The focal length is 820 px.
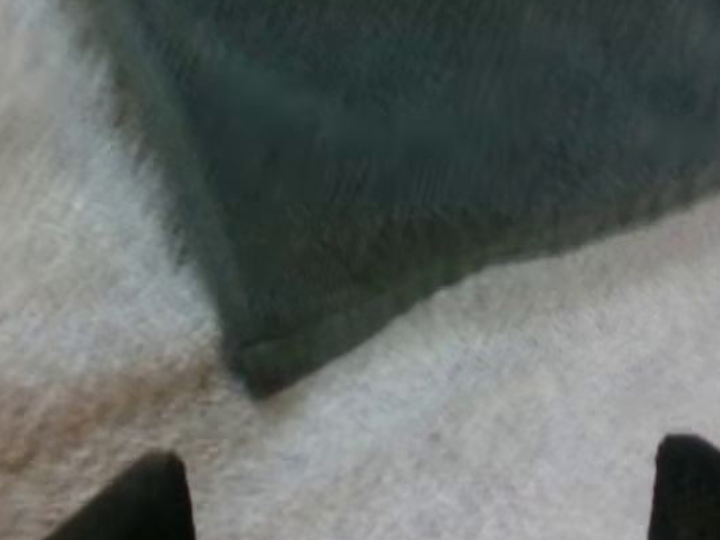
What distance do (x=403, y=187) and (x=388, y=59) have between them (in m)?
0.034

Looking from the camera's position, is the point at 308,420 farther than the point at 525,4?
No

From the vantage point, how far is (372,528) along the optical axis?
0.704 ft

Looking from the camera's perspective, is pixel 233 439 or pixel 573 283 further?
pixel 573 283

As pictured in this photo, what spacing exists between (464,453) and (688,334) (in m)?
0.095

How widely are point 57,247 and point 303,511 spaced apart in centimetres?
8.7

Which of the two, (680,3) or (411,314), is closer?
(411,314)

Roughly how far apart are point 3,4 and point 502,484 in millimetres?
175

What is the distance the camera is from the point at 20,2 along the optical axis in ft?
0.590

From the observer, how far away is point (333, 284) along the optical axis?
210 millimetres

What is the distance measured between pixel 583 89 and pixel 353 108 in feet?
0.262

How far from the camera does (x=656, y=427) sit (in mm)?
264

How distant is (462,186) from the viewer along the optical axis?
230mm

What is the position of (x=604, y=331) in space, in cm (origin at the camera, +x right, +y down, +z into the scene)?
(7.7, 1.9, 25.4)

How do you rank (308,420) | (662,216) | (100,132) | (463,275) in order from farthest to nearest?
1. (662,216)
2. (463,275)
3. (308,420)
4. (100,132)

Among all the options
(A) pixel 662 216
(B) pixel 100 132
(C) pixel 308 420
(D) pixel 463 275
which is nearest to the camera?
(B) pixel 100 132

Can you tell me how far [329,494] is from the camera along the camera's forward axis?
0.209 metres

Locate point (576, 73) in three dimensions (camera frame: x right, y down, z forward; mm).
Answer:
(66, -60, 249)

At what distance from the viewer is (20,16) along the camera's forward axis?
0.180 m

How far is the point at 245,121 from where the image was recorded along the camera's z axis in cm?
20.2

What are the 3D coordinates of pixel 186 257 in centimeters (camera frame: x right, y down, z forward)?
(-4.1, -0.3, 19.4)

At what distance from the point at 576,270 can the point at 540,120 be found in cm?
4.7

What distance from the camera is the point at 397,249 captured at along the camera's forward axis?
22.0cm
